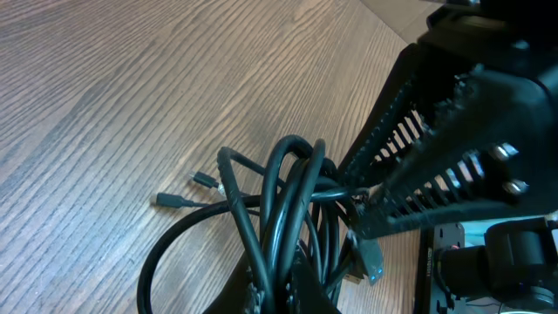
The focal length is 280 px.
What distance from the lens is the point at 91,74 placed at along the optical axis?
0.305 meters

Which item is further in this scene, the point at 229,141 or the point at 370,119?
the point at 229,141

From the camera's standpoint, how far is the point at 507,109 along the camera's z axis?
0.284 feet

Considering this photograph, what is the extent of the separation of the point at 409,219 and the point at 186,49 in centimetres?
36.0

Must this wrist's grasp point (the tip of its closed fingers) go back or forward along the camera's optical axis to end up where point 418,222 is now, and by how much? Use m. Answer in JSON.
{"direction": "forward", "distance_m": 0.029}

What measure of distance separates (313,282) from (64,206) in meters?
0.268

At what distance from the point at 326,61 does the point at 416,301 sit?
0.414 m

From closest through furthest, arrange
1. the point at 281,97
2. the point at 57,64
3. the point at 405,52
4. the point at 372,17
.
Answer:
the point at 405,52 < the point at 57,64 < the point at 281,97 < the point at 372,17

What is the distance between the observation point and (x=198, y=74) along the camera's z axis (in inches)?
14.72

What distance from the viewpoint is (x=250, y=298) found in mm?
64

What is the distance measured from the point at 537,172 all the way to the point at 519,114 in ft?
0.102

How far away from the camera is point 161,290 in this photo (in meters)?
0.257

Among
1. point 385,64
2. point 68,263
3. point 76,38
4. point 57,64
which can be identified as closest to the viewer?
point 68,263

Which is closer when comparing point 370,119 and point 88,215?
point 370,119

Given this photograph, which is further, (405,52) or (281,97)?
(281,97)

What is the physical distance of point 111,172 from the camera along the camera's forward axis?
0.907ft

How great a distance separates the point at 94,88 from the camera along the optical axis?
0.987 feet

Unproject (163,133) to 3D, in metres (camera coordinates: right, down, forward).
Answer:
(-0.131, -0.028, 0.318)

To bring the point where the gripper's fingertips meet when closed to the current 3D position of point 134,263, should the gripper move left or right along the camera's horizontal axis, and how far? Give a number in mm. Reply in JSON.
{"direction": "left", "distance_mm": 131}

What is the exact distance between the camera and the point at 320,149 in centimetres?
10.8

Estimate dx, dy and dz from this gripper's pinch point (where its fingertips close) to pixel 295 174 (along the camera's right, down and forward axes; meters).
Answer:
(0.006, -0.028, 0.004)

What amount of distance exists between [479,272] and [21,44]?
55.6 centimetres

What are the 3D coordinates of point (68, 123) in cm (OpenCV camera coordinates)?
(-20.7, -3.3, 27.5)

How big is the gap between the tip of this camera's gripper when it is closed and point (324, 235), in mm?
40

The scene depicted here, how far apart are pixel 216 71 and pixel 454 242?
44.3 centimetres

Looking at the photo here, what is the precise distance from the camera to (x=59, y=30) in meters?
0.309

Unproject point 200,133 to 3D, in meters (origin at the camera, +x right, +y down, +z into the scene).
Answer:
(-0.096, -0.029, 0.340)
